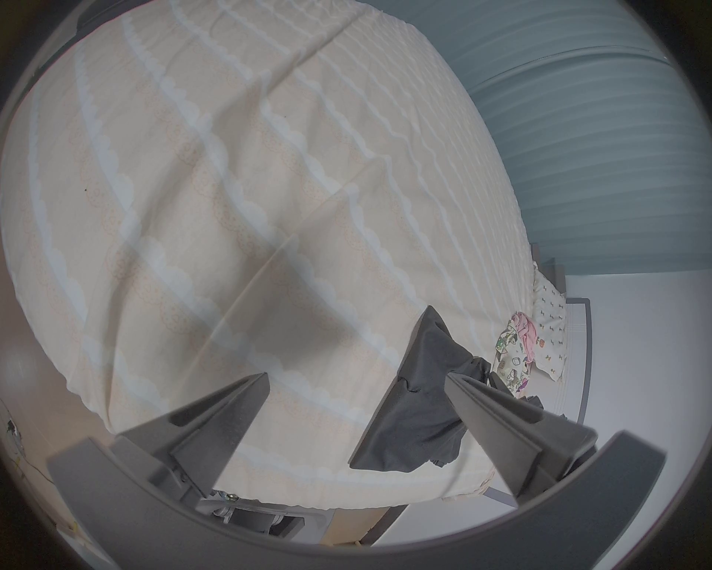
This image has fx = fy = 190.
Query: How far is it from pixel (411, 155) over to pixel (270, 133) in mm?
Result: Somewhere around 206 millimetres.
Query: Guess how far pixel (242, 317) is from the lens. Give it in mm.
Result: The depth is 126 millimetres.
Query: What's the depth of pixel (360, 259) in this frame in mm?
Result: 192 millimetres, roughly.
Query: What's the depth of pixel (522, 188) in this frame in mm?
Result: 1007 millimetres.
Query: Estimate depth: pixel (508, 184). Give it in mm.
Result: Around 752 millimetres.
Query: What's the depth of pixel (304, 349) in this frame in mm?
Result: That's 154 millimetres.
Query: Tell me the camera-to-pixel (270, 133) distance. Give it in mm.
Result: Roughly 136 millimetres.
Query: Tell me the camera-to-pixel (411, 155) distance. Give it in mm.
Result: About 250 millimetres.
